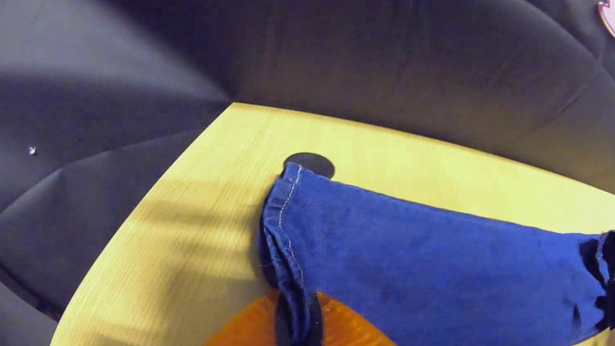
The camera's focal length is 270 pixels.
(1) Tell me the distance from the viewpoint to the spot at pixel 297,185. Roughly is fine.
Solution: 0.24 metres.
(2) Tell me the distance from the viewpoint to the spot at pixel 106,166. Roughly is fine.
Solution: 0.29 metres.
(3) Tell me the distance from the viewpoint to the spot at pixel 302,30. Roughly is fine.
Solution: 0.24 metres.
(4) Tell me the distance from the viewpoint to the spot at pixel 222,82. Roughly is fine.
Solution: 0.34 metres.
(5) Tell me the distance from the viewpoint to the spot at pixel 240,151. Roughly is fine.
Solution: 0.29 metres.
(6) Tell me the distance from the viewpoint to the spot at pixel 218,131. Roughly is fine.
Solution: 0.31 metres.
